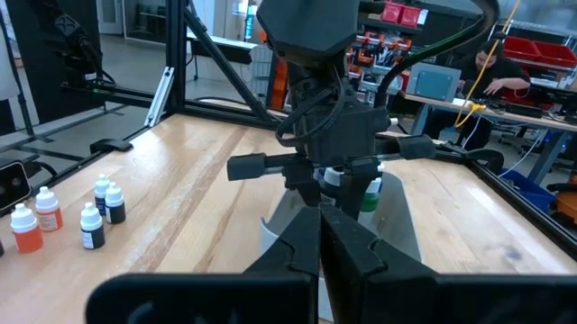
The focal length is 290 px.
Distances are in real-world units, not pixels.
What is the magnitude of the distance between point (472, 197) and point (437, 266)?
26.3 centimetres

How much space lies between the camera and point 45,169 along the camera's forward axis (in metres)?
0.381

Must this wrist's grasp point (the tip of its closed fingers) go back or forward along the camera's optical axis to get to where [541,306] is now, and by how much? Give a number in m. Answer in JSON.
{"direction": "back", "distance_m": 0.073}

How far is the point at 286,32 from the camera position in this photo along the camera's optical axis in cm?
18.7

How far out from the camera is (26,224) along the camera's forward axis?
267 mm

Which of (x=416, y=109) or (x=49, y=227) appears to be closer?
(x=49, y=227)

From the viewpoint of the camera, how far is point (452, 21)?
3.724 metres

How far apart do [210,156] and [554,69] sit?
464.1 cm

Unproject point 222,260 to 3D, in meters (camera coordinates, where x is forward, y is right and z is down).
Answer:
(0.309, -0.072, 0.103)

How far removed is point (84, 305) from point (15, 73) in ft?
8.665

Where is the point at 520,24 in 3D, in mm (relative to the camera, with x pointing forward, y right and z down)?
(3801, 3013, -1815)

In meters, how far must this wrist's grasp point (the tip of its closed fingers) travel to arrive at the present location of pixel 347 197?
0.162

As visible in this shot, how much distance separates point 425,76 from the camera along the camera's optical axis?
211.9cm

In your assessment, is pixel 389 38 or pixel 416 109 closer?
pixel 389 38

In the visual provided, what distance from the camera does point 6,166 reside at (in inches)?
12.21

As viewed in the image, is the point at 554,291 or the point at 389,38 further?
the point at 389,38

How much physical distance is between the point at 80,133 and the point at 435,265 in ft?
8.790

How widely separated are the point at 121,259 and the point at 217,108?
1.686 ft

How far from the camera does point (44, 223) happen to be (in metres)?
0.299

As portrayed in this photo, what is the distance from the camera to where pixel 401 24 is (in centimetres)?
204.8

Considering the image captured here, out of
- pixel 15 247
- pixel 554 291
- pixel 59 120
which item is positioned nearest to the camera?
pixel 554 291

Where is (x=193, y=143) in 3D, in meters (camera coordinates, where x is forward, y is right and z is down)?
(0.564, -0.186, -0.038)

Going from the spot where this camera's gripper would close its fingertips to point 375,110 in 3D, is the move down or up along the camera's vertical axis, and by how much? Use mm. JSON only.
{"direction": "up", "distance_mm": 56}

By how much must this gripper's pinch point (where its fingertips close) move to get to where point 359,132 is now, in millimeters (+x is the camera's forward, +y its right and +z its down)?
(102, 39, -41)

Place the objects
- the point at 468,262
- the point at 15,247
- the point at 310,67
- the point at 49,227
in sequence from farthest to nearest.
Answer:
the point at 468,262 > the point at 49,227 > the point at 15,247 > the point at 310,67

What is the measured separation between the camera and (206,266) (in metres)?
0.298

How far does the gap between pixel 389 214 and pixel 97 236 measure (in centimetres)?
32.6
